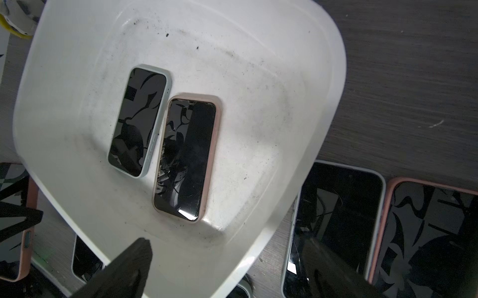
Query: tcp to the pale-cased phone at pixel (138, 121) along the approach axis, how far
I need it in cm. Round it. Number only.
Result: 17
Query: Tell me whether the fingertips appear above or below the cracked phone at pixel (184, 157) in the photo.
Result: below
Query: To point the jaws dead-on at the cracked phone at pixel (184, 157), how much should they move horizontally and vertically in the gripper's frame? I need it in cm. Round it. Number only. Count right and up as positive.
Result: (-7, -2)
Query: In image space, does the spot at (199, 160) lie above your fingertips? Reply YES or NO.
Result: YES
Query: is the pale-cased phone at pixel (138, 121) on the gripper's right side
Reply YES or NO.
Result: NO
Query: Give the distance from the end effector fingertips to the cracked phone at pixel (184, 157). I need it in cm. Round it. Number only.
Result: 15
